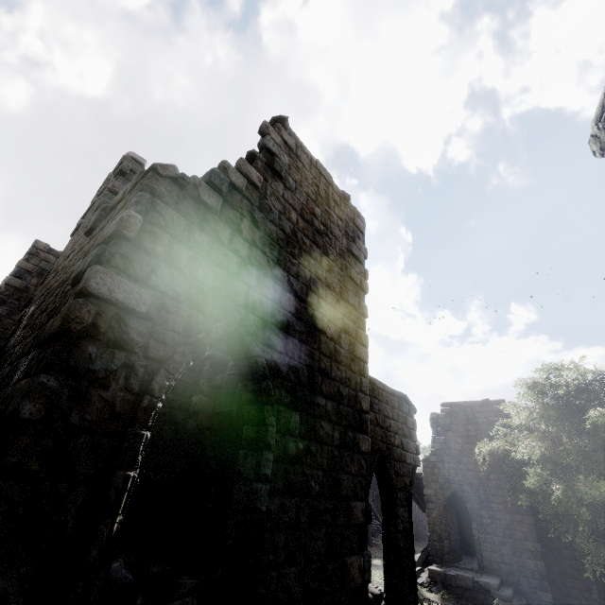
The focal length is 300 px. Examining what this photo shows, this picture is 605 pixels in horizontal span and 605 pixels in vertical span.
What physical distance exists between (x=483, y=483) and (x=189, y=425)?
802 inches

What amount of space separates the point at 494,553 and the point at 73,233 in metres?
26.0

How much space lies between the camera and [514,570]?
55.9 feet

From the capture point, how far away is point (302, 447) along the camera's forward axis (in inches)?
199

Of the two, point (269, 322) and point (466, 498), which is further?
point (466, 498)

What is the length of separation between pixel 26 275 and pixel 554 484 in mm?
22604

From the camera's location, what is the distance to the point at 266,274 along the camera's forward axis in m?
5.48

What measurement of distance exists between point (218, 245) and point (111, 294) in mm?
1834

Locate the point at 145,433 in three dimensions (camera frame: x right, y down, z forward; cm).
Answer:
(-168, 140, 324)

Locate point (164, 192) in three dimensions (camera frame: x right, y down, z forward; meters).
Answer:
(-1.94, -1.54, 4.23)

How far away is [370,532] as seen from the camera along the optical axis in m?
32.7

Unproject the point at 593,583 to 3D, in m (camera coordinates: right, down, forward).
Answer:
(15.44, 14.93, 16.06)

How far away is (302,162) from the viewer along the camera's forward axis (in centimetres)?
766

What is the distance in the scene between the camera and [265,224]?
5.83m

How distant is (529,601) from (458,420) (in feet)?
30.9

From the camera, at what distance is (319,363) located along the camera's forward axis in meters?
6.04

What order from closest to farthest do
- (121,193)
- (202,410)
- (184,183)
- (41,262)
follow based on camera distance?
(184,183), (121,193), (202,410), (41,262)

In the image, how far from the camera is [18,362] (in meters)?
4.07

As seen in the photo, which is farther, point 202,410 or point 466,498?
point 466,498

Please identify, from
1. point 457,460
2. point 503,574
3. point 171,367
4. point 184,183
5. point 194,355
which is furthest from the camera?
point 457,460

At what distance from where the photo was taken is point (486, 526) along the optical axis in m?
18.5

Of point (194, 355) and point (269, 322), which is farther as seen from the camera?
point (269, 322)

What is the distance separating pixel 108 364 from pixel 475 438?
24.2 m
